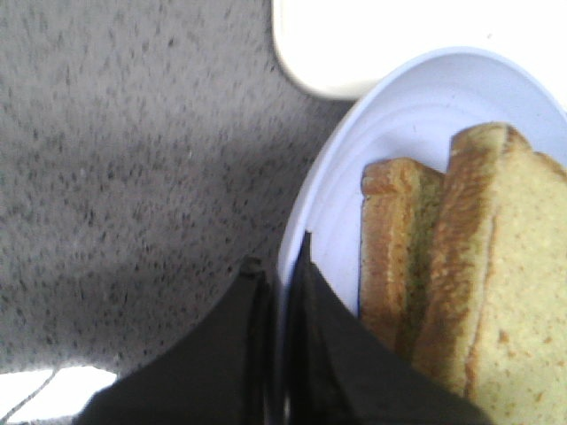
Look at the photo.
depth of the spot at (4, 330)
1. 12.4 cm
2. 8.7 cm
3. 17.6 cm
3.
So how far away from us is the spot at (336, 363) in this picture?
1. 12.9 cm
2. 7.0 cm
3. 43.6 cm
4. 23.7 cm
2.
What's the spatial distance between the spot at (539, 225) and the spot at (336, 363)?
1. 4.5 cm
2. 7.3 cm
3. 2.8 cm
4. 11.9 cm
4.
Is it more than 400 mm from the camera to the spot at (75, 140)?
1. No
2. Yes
1.
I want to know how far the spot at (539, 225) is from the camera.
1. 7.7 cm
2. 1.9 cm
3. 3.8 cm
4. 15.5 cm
4.
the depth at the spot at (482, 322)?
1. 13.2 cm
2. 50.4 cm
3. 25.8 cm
1.
